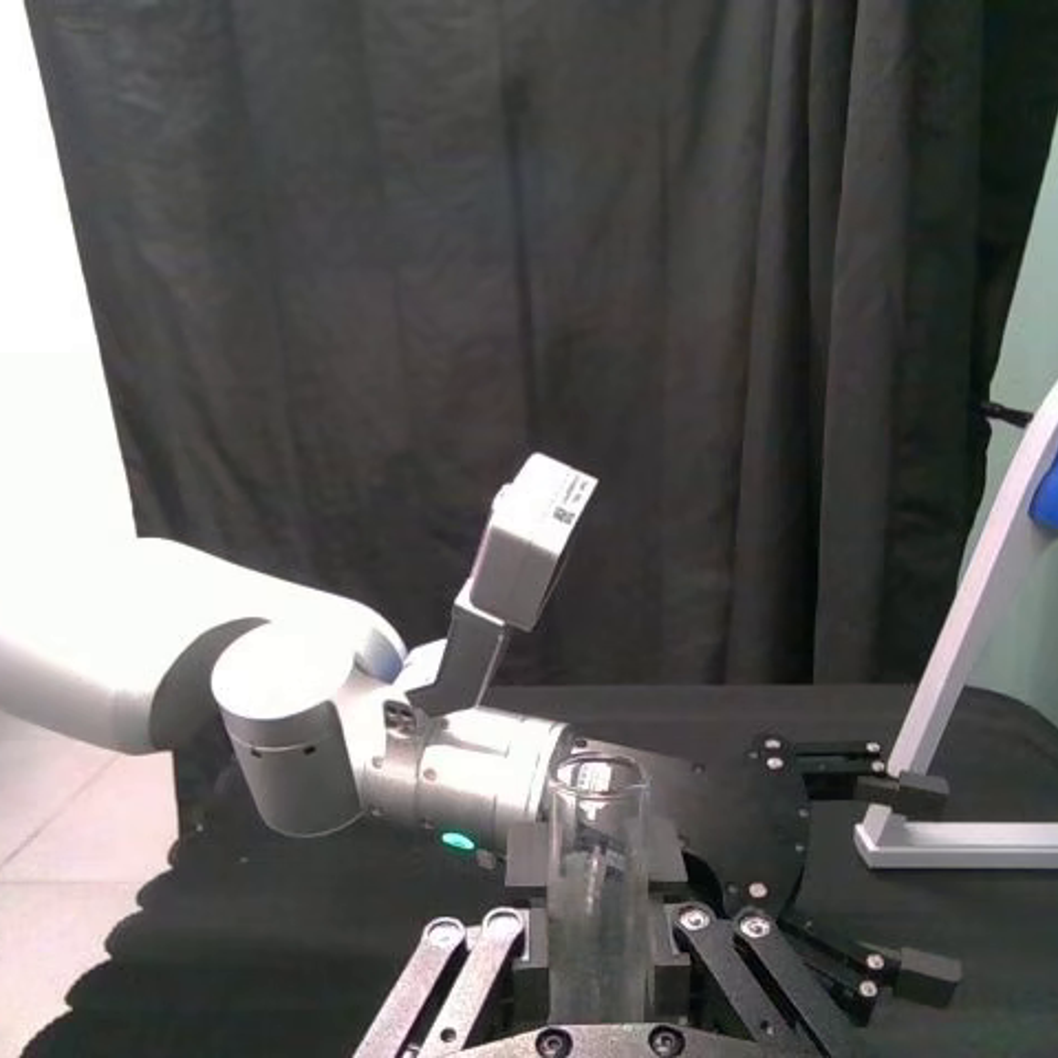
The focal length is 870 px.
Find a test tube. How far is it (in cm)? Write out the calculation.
Position in the image: (598, 887)
Endpoints: (547, 889), (646, 889)
Apparent size = 646 − 547 = 99 px
Physical size ≈ 1.7 cm
Depth = focal length × physical size ÷ apparent size = 870 × 1.7 ÷ 99 = 14.9 cm
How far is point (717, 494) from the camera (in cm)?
108.9
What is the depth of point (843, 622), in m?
0.849
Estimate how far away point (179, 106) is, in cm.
116.4
